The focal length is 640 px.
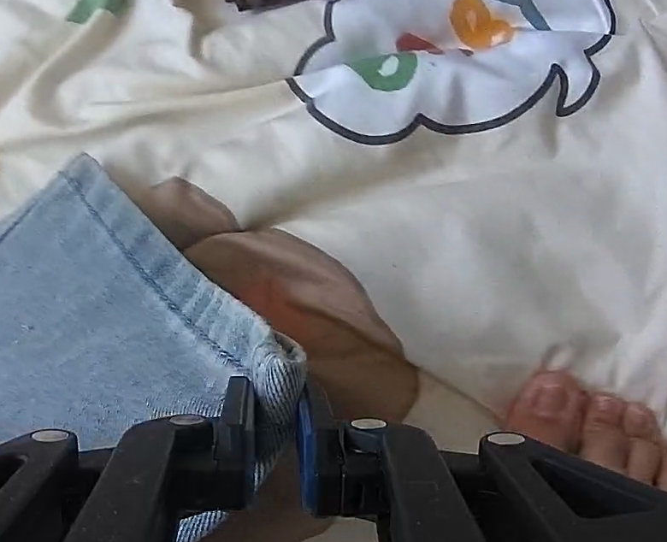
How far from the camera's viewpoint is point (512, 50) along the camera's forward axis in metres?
0.295

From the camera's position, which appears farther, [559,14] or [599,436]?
[559,14]

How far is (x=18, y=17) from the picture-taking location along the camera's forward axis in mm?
349

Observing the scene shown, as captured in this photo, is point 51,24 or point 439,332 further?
point 51,24

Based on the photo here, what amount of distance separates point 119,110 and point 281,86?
0.276 feet

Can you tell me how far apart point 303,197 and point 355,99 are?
0.170ft

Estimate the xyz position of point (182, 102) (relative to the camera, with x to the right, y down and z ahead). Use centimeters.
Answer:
(-7.4, -8.4, 30.4)

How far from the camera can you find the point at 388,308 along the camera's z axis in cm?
27.0

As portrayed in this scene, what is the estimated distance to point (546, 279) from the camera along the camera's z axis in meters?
0.268

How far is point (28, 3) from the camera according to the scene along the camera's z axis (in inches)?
13.92

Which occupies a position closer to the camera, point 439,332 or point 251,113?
point 439,332

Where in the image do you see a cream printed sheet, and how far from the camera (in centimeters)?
(457, 218), 28.0 centimeters

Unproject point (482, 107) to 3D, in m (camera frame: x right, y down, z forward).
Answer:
(0.070, -0.075, 0.285)

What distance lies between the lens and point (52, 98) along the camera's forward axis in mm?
317

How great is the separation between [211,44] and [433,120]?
0.397 feet

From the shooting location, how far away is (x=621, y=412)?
0.773 feet

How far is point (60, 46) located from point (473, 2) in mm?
234

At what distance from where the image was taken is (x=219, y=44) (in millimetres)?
310
